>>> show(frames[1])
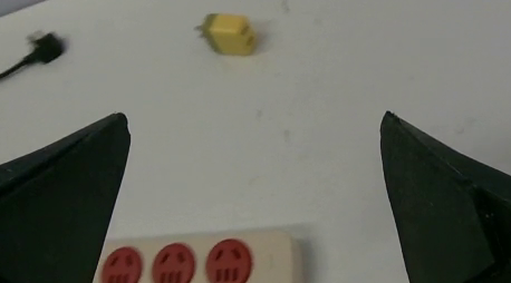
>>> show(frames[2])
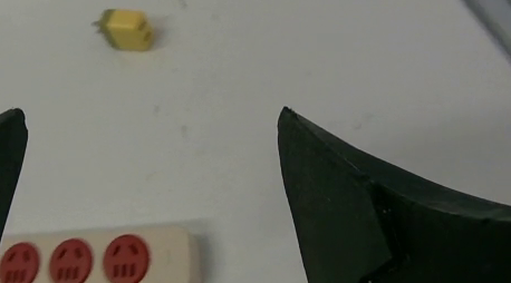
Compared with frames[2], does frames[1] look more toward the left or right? left
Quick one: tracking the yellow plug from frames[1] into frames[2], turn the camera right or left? left
